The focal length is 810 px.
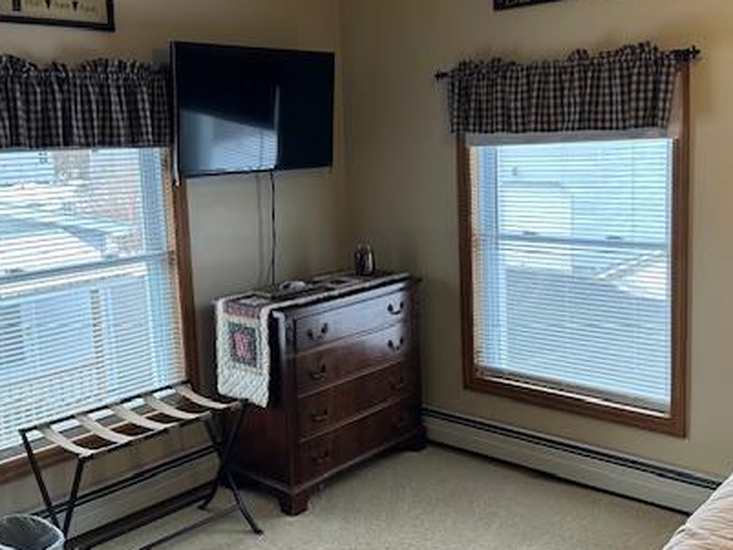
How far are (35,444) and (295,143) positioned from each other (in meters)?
1.76

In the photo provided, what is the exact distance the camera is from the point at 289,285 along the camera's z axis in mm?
3850

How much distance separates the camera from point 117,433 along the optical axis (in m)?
3.17

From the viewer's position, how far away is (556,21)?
138 inches

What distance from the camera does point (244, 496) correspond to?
374cm

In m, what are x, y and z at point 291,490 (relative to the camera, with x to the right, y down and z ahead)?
(-0.32, 0.93, 3.52)

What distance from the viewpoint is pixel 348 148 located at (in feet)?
14.4

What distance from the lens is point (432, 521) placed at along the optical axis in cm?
343

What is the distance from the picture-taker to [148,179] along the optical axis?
11.6ft

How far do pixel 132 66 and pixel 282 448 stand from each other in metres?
1.74

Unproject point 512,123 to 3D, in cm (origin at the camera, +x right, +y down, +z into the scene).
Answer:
(65, -68, 362)

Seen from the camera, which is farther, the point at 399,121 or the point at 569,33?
the point at 399,121

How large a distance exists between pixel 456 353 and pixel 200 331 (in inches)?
51.0

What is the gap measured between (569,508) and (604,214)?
1.28m

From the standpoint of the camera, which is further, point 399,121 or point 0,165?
point 399,121

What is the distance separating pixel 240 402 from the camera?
3.40 m

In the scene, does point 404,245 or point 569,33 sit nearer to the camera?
point 569,33

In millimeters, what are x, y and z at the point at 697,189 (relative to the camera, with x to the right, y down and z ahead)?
(1313, -343, 3221)

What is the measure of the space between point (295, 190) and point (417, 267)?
75 cm

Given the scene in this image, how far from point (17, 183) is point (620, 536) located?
2748 millimetres

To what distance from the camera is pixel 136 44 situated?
343 centimetres
